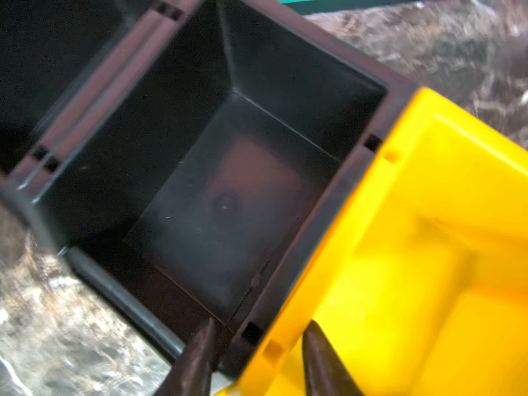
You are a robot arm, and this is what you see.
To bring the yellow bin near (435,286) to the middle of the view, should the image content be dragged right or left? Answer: Left.
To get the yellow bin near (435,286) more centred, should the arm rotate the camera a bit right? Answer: Yes.
